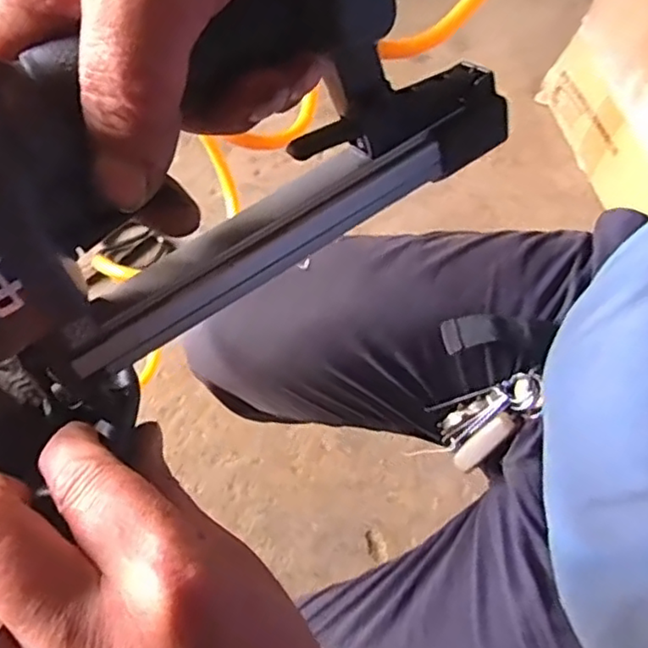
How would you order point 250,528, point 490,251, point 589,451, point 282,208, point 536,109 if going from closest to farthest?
point 282,208 < point 589,451 < point 490,251 < point 250,528 < point 536,109

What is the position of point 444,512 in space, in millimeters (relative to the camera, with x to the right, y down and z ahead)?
(139, 225, 792)

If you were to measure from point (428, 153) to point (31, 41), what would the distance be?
141mm

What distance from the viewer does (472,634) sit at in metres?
0.448

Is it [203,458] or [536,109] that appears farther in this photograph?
[536,109]

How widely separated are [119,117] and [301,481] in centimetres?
67.7

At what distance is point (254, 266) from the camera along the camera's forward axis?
0.744 ft

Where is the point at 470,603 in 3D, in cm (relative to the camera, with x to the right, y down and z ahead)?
(9.8, 19.3, 46.3)

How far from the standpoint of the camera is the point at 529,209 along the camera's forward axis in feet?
3.585

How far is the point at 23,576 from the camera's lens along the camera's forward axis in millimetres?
157

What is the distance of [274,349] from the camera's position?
49.2cm

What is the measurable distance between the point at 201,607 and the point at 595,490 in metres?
0.252

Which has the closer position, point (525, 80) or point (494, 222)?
point (494, 222)

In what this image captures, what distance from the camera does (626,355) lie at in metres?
0.337

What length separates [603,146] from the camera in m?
1.091

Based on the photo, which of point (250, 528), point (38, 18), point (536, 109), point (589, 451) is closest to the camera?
point (38, 18)

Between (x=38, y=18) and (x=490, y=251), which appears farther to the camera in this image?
(x=490, y=251)

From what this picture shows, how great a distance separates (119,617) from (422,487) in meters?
0.677

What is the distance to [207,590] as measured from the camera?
16.9 centimetres

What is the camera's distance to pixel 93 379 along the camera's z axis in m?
0.214

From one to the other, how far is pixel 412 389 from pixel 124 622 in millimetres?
377

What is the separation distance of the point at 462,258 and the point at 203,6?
39.3 cm

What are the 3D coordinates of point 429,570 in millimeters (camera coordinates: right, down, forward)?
(75, 183, 492)
